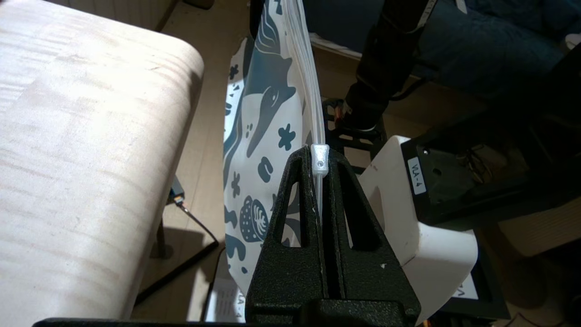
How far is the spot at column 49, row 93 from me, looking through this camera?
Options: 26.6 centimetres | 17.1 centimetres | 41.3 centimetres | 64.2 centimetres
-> 26.6 centimetres
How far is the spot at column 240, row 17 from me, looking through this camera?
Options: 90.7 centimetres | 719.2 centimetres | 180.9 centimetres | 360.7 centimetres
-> 180.9 centimetres
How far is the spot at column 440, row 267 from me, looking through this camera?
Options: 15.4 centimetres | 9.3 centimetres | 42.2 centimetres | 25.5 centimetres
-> 25.5 centimetres
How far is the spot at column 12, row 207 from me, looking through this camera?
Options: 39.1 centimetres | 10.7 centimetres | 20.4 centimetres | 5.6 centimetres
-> 20.4 centimetres
